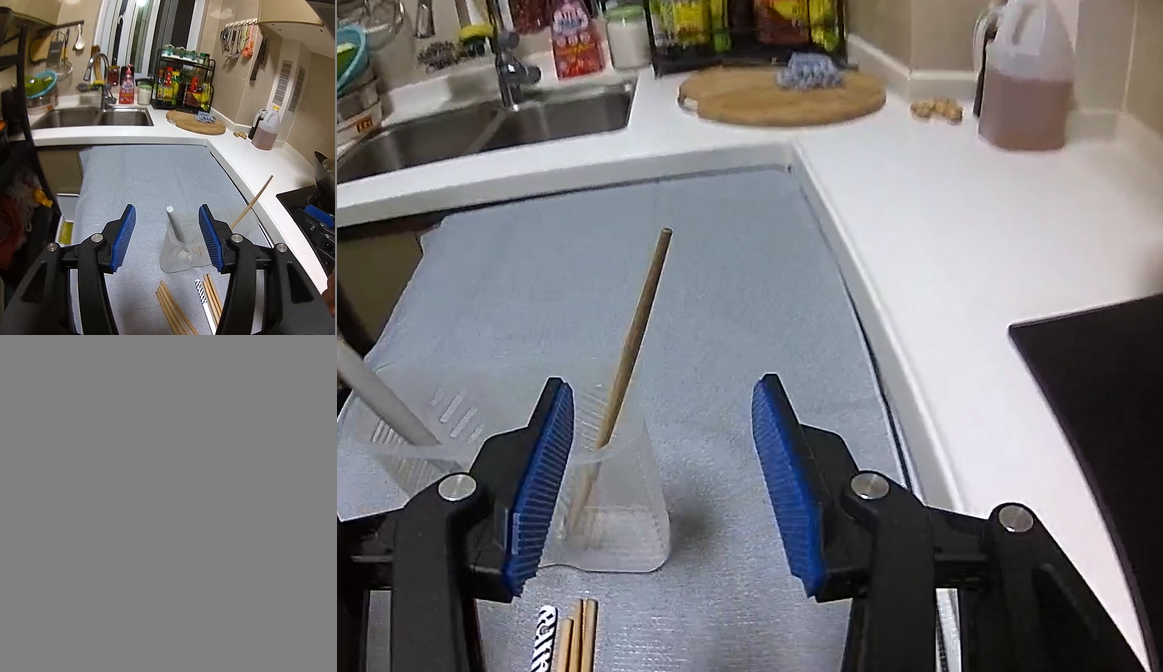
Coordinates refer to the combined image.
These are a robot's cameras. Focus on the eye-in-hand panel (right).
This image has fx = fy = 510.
- Point (748, 173) is less than 0.3 meters from camera, true?
= no
- At what distance from the camera does point (785, 128) appear (m)? Digits only.
= 0.679
- Judging from the image, how far is point (748, 173) from point (785, 128) (m)? Digits only.
= 0.095
- What depth would a depth sensor at the camera report for point (367, 56) (m)? Digits only.
= 0.805
- How far does point (570, 532) lie from the point of view of this shot (m)? Digits only.
= 0.274
- Which of point (953, 382) and point (686, 67) is at the greater distance from the camera?
= point (686, 67)
- distance from camera to point (810, 629) (m)? Digits only.
= 0.271
- If you measured straight from point (570, 532) to point (367, 56) with a ruler, what would you get (m)? Digits only.
= 1.217
